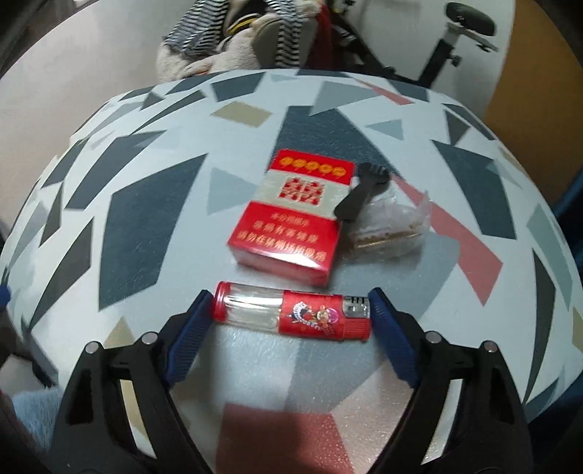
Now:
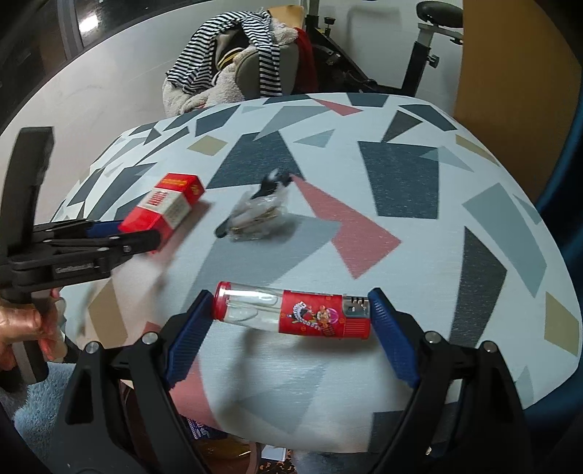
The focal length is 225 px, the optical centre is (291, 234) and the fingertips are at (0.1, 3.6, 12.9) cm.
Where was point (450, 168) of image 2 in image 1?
[509, 184]
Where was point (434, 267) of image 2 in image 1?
[524, 290]
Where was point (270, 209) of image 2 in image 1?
[413, 225]
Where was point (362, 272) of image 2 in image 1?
[486, 298]
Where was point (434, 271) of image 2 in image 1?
[524, 294]
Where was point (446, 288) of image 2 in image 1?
[531, 310]
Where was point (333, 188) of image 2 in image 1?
[436, 195]
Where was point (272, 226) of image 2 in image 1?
[411, 245]
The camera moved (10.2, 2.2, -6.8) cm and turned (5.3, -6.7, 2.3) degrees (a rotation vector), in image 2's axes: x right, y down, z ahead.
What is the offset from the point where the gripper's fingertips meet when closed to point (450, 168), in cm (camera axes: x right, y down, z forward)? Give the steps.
Match in image 1: (509, 184)
Lens distortion: too large to triangulate
Depth ≈ 22.1 cm
Right of the camera ≈ 19.9 cm
Down from the camera ≈ -8.2 cm
From the fingertips = (right, down, depth) − fingertips = (19.9, -8.2, 22.1) − (0.1, 3.6, 12.9) = (19.8, -11.8, 9.2) cm
Between the fingers? no
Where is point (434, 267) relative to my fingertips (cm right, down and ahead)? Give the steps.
Match in image 1: (524, 290)
Lens distortion: too large to triangulate
Depth ≈ 14.8 cm
Right of the camera ≈ 11.1 cm
Down from the camera ≈ 2.6 cm
From the fingertips = (right, down, depth) − fingertips = (11.1, 2.6, 14.8) − (0.1, 3.6, 12.9) = (11.0, -1.0, 1.9) cm
Between the fingers? no
